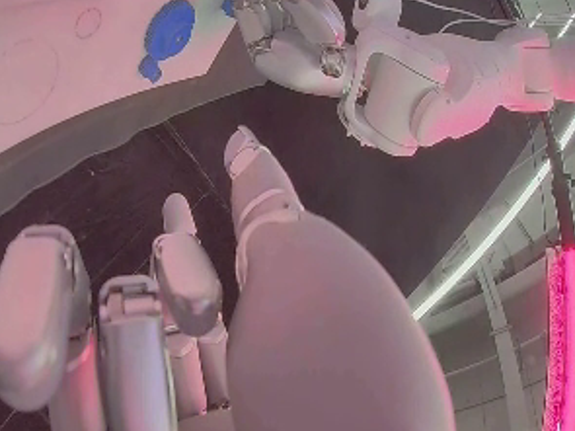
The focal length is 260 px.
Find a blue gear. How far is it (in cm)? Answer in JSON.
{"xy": [168, 32], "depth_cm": 22.4}
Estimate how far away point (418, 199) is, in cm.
102.4
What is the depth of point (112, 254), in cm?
70.7
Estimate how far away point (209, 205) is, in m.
0.88
